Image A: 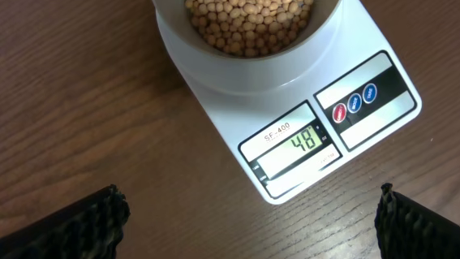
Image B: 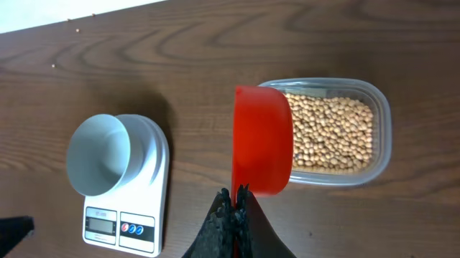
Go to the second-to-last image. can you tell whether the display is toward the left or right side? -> Right.
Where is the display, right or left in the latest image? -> Left.
